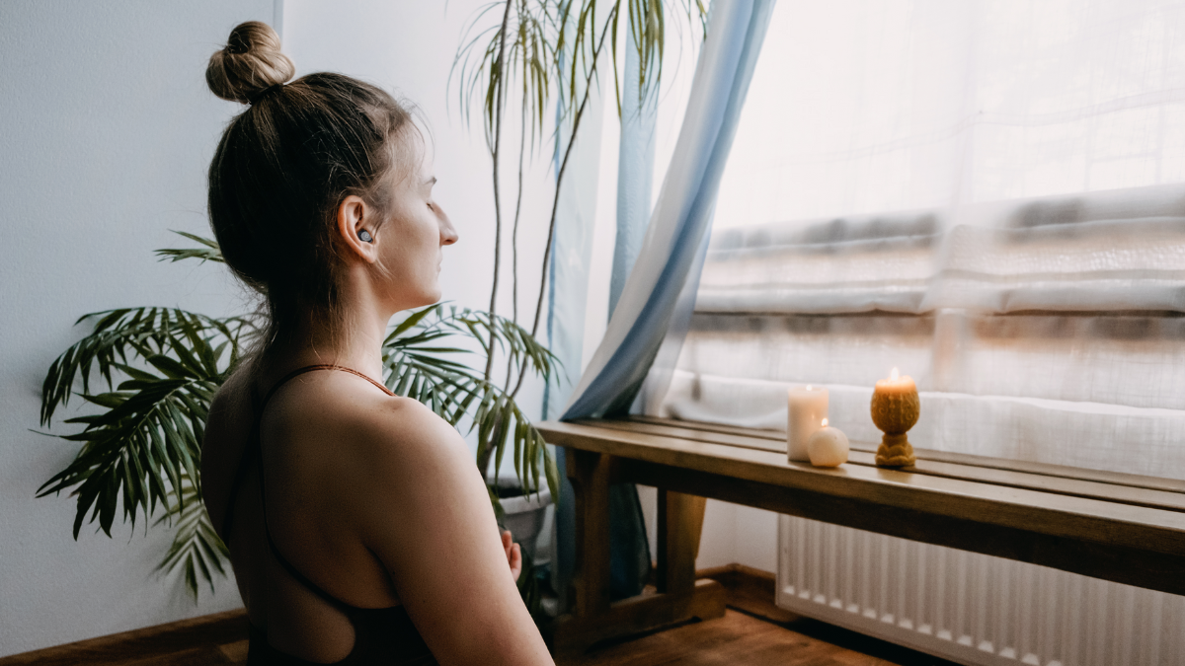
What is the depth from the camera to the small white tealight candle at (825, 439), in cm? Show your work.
Edges: (826, 418), (826, 466)
True span across the line of sight ≈ 8.7 cm
Apparent span = 466 - 418 = 48 px
Focal length ≈ 740 px
Depth = focal length * true span / apparent span = 740 * 8.7 / 48 = 134.1 cm
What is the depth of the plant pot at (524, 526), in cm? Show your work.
Edges: (534, 492), (534, 562)
True span across the line of sight ≈ 17.9 cm
Apparent span = 562 - 492 = 70 px
Depth = focal length * true span / apparent span = 740 * 17.9 / 70 = 189.2 cm
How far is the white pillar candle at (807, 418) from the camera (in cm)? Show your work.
Edges: (808, 385), (806, 461)
True span across the line of sight ≈ 14.4 cm
Apparent span = sqrt((808 - 806)^2 + (461 - 385)^2) = 76 px
Depth = focal length * true span / apparent span = 740 * 14.4 / 76 = 140.2 cm
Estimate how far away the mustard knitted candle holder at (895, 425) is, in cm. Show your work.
Edges: (899, 388), (893, 466)
True span across the line of sight ≈ 14.0 cm
Apparent span = sqrt((899 - 893)^2 + (466 - 388)^2) = 78 px
Depth = focal length * true span / apparent span = 740 * 14.0 / 78 = 132.8 cm
